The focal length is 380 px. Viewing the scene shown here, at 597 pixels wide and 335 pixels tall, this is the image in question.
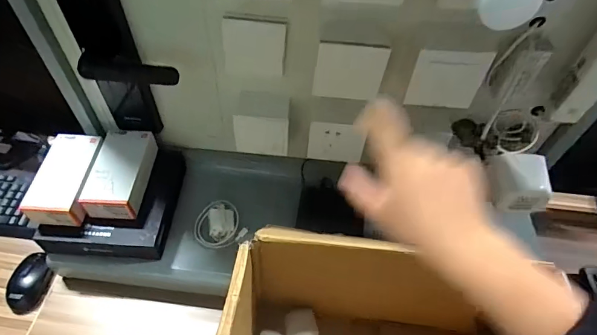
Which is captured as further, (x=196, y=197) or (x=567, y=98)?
(x=196, y=197)

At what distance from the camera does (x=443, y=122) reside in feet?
1.95

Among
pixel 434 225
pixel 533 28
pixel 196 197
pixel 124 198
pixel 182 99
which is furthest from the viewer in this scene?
pixel 196 197

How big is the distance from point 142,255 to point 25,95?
1.06m

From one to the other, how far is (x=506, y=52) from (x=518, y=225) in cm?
35.1

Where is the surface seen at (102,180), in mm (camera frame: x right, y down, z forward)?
(-326, 21, 611)

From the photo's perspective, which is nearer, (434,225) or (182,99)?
(434,225)

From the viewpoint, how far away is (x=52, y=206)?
1.840 ft

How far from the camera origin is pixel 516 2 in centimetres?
35.3

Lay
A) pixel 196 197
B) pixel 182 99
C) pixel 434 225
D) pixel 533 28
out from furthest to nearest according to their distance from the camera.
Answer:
pixel 196 197
pixel 182 99
pixel 533 28
pixel 434 225

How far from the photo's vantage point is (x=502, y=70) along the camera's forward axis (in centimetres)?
54.1

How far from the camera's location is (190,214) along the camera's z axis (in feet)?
2.51

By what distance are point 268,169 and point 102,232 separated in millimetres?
339

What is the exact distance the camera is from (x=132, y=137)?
2.162 feet

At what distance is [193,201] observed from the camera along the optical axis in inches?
30.26

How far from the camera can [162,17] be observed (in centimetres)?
59.5

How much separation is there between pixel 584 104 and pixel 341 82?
1.019 feet

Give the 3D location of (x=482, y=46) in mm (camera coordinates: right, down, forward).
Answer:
(230, -153, 505)

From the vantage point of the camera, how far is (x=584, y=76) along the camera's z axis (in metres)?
0.50

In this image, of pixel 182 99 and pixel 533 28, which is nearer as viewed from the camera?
pixel 533 28

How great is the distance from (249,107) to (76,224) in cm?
34.4

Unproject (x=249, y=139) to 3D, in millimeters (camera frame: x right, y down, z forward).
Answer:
(-82, -46, 628)

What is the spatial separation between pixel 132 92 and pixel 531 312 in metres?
0.61
